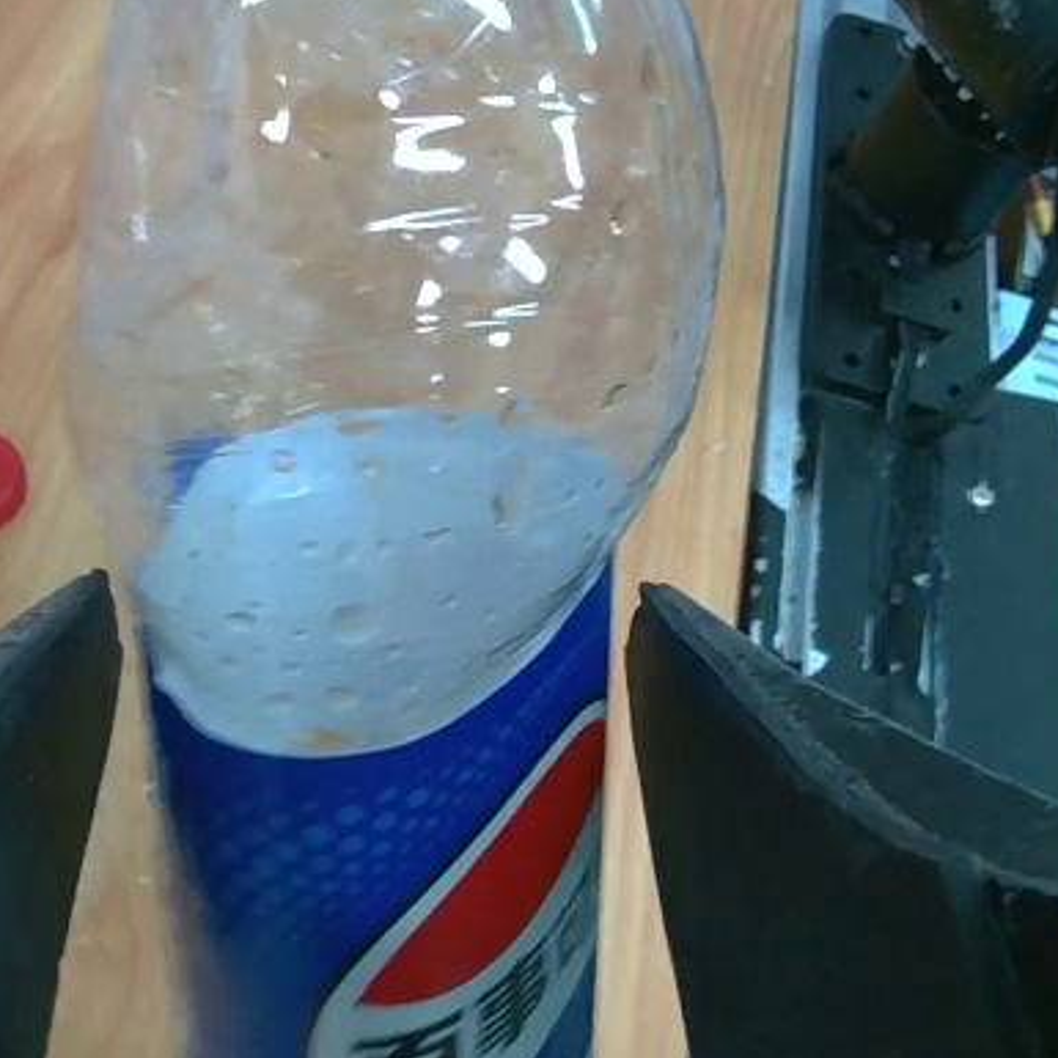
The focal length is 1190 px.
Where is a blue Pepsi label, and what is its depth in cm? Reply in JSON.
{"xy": [391, 867], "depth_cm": 10.3}
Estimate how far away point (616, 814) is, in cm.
34.5
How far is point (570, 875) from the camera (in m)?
0.12
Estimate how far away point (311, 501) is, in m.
0.09
